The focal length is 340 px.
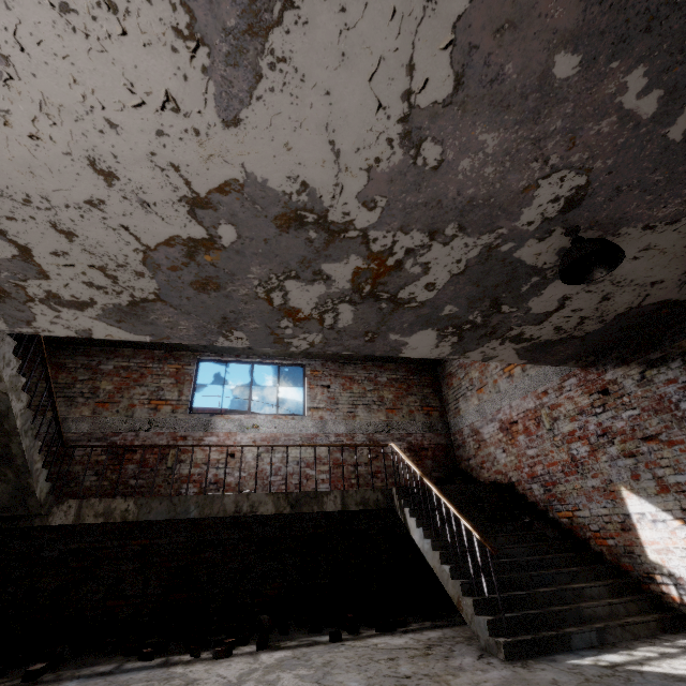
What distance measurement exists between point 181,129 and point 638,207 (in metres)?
3.24

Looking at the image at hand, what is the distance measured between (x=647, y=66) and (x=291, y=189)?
2.05 metres

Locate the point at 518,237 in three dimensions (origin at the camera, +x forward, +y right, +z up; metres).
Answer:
(2.82, 1.44, 0.87)

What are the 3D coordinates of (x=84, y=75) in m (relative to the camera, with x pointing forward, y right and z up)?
(1.69, -1.27, 1.32)

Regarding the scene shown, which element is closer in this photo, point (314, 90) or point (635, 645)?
point (314, 90)

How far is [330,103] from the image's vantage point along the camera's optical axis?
1860 millimetres

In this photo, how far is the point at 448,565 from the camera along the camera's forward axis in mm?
4332

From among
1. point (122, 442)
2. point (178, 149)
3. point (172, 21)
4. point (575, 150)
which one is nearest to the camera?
point (172, 21)

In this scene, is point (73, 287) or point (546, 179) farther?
point (73, 287)

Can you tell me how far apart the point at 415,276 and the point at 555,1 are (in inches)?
74.6

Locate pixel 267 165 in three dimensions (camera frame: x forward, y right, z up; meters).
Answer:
(2.15, -0.47, 1.11)

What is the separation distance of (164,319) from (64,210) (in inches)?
54.8

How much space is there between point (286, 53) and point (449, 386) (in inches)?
327

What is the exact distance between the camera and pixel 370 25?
158 cm

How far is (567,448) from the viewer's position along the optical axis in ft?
18.0

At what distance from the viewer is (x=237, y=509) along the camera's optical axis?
214 inches

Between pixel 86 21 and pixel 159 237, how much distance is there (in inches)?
50.3

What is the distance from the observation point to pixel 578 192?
246 cm

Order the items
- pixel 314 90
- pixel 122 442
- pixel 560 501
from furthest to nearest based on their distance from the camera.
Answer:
pixel 122 442, pixel 560 501, pixel 314 90

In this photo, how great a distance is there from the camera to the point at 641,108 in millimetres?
1978

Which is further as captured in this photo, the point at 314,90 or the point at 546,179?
the point at 546,179

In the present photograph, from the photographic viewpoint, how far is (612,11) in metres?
1.59

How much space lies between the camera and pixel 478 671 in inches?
121
